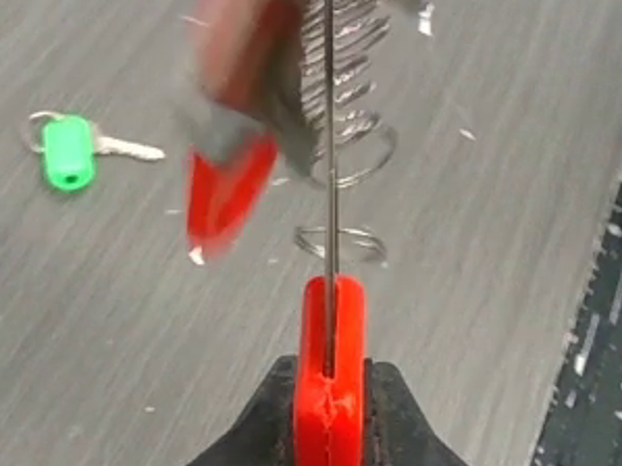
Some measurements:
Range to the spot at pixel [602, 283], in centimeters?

50.1

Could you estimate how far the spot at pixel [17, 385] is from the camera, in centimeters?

39.1

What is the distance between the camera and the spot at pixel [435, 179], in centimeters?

51.0

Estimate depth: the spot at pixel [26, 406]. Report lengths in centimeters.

38.7

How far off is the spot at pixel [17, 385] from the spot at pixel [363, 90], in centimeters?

25.7

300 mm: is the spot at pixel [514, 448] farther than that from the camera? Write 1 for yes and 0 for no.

1

